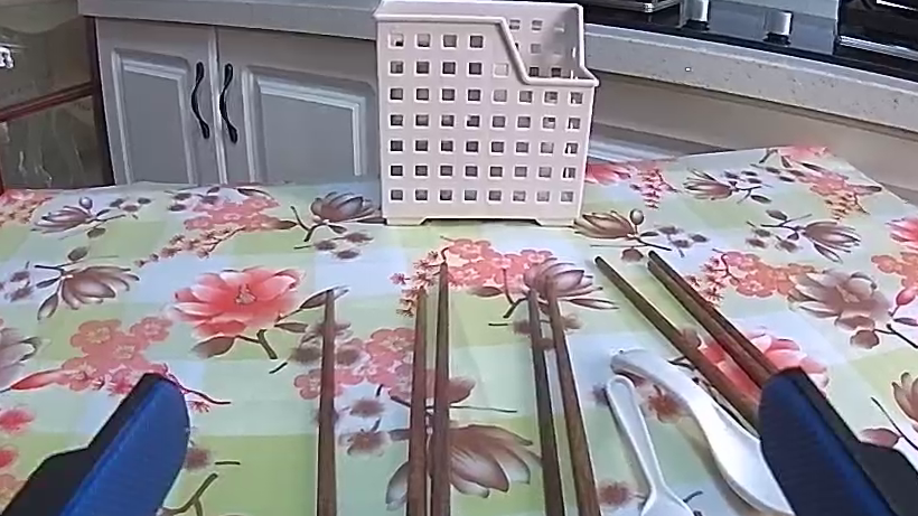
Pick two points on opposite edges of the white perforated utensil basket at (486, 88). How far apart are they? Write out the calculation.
Real size ≈ 13.9 cm
Opposite edges: (380, 111), (592, 112)
Size in the image = √((592 - 380)² + (112 - 111)²) = 212 px
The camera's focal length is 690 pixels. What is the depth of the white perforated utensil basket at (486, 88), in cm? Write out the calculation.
Depth = focal length · real size / size in the image = 690 · 13.9 / 212 = 45.2 cm
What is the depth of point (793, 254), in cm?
45.3
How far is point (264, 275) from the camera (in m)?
0.407
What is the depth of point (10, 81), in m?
1.190
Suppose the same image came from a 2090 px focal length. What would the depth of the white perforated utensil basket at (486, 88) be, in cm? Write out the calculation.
Depth = focal length · real size / size in the image = 2090 · 13.9 / 212 = 137.0 cm
